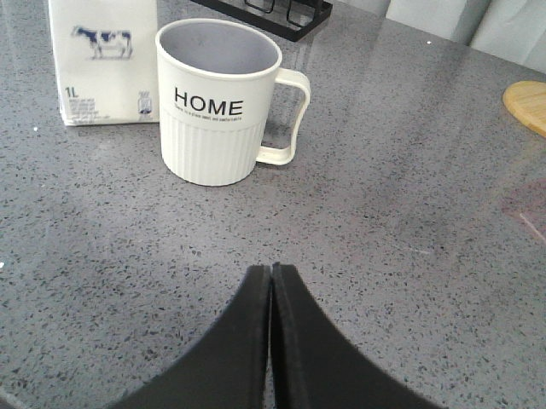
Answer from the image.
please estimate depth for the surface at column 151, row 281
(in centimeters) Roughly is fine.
25 cm.
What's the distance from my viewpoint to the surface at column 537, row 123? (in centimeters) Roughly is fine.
47 cm.
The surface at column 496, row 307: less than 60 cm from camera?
Yes.
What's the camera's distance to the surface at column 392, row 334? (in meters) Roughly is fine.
0.26 m.
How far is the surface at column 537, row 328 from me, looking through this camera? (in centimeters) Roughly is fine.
28 cm.
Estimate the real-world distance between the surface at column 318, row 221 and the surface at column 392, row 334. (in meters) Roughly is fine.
0.09 m.
